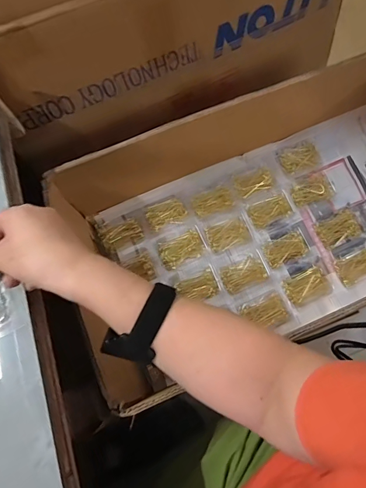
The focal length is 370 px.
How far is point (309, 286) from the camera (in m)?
0.59
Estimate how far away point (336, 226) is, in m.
0.62
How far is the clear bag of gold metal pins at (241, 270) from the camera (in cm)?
62.0
